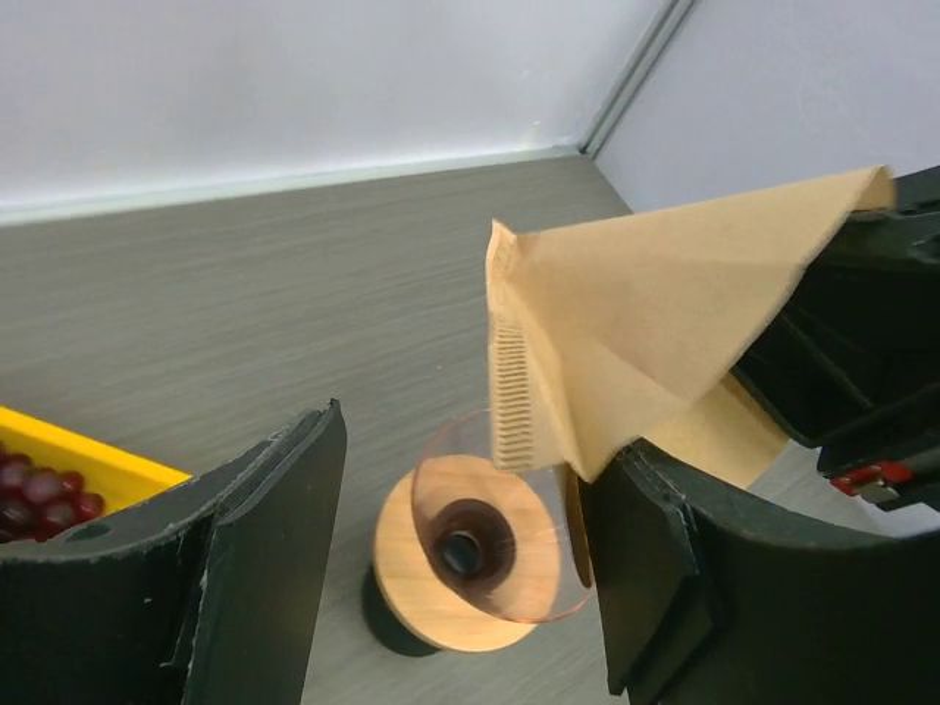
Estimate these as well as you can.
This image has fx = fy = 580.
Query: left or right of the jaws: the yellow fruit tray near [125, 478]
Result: To center on the yellow fruit tray, the arm must translate left.
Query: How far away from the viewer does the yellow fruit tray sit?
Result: From the lens, the yellow fruit tray is about 39.6 centimetres away.
